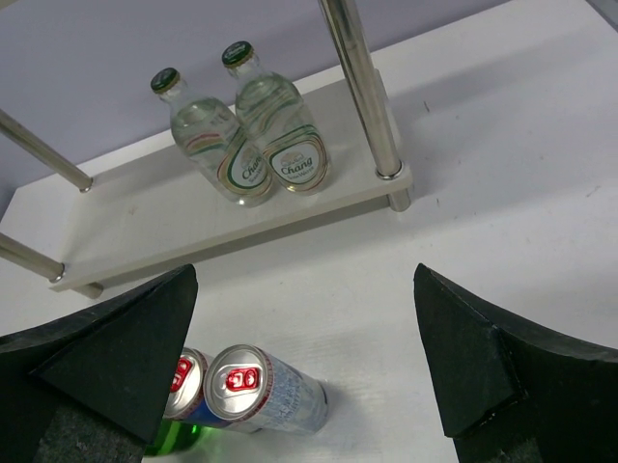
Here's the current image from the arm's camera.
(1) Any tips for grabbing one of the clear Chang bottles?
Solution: Grip gently around the body, it looks like glass
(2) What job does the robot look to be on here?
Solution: Probably picking or sorting drinks around a shelf
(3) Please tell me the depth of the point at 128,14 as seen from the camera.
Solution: 0.548 m.
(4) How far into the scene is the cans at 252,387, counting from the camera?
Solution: 0.260 m.
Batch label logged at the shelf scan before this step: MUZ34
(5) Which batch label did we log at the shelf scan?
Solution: MUZ34
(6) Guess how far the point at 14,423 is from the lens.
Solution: 0.064 m.
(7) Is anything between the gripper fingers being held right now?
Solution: No, gripper is open and empty
